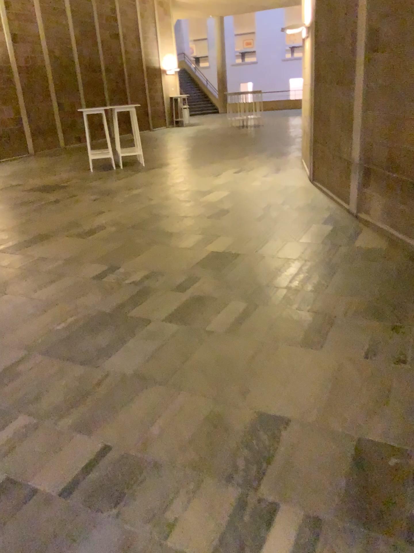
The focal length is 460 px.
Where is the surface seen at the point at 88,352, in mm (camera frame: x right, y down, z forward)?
(-705, 488, 2732)

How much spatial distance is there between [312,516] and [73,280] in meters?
2.78

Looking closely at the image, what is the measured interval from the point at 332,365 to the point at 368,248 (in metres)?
1.92

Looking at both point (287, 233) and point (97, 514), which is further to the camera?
point (287, 233)

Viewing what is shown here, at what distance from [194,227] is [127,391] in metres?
2.83

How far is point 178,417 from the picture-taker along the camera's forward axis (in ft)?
7.02

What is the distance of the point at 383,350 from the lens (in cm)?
255

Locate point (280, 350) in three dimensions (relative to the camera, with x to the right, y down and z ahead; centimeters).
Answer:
(43, 46, 264)

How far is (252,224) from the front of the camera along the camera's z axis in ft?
16.0

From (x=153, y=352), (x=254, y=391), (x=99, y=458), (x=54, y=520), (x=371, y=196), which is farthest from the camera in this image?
(x=371, y=196)

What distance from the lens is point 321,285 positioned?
11.3 feet

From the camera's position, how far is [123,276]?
383cm

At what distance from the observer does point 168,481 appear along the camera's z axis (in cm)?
178

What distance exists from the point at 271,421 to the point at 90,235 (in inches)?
135

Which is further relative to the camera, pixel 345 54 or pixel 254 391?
pixel 345 54

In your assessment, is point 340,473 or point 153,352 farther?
point 153,352

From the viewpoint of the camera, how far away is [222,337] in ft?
9.23

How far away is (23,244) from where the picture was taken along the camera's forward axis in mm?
4828

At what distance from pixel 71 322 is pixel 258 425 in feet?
5.31

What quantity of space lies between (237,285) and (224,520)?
2071 mm

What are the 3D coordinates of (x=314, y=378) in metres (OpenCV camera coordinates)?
(0.56, 0.56, 2.36)

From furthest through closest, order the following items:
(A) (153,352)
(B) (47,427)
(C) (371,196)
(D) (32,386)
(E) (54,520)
(C) (371,196), (A) (153,352), (D) (32,386), (B) (47,427), (E) (54,520)

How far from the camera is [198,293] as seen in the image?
3.42 m
